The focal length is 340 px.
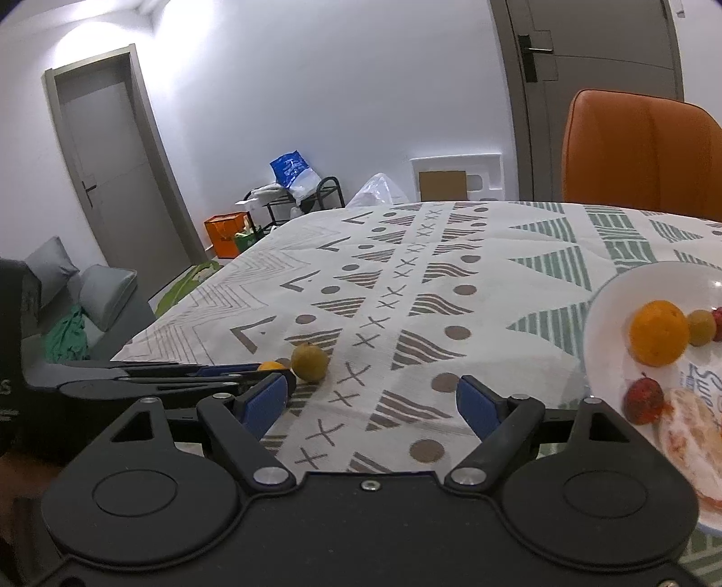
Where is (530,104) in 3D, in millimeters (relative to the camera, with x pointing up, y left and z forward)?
(878, -724, 1220)

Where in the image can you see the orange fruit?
[272, 365]

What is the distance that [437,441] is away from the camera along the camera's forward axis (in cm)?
17.0

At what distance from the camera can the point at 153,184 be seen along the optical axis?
85.91 inches

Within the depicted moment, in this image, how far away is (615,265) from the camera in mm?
249

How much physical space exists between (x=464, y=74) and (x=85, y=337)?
86.69 inches

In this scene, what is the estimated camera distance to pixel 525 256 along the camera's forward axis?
0.959 ft

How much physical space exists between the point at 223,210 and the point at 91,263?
1.144 metres

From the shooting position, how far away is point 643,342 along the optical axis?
0.498 feet

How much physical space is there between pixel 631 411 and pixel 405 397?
0.136 m

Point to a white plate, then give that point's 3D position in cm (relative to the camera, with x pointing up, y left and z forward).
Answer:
(604, 293), at (0.3, -14.9, 17.8)

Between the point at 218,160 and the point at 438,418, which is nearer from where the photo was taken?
the point at 438,418

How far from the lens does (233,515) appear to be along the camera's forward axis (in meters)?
0.044

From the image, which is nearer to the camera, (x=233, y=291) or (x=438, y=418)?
(x=438, y=418)

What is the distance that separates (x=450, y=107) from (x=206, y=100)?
1709 millimetres

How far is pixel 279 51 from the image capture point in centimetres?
151.4

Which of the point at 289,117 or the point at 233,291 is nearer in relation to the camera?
the point at 233,291

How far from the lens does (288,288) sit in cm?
35.0

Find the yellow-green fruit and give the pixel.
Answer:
[309,362]

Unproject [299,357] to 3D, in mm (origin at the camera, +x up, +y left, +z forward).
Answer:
(-41, 49, 227)
